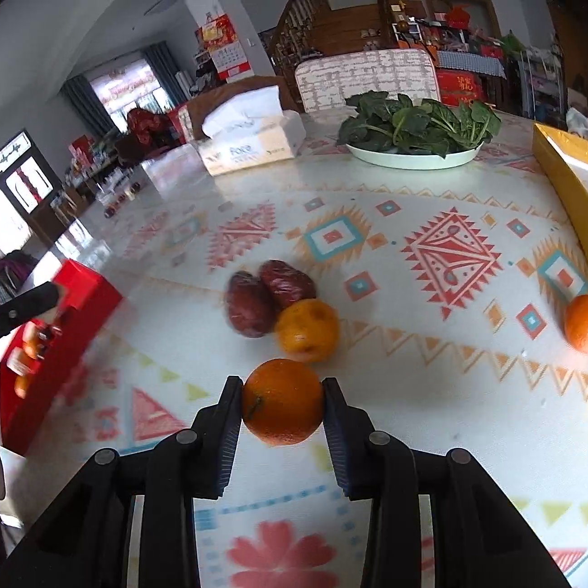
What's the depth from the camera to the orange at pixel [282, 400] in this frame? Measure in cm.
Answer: 10.0 centimetres
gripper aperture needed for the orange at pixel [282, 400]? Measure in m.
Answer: 0.032 metres
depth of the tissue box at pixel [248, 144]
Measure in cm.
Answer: 32.5 centimetres
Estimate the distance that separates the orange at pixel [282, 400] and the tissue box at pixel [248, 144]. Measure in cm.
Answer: 34.6 centimetres
